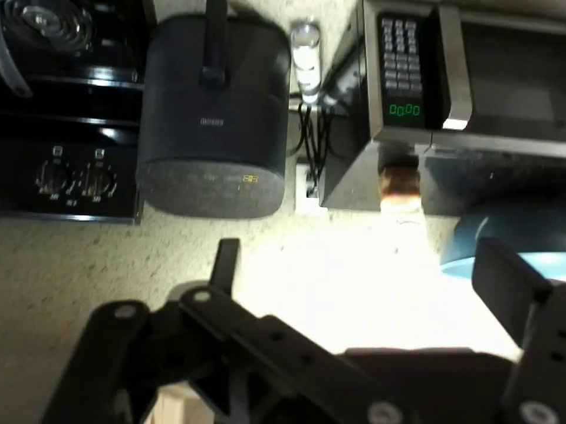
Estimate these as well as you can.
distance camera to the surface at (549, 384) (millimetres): 77
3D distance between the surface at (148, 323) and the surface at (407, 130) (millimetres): 574
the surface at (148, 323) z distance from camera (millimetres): 106
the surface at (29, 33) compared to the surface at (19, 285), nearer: surface at (29, 33)
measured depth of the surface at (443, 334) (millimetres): 938
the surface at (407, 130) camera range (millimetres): 620
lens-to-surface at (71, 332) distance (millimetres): 834
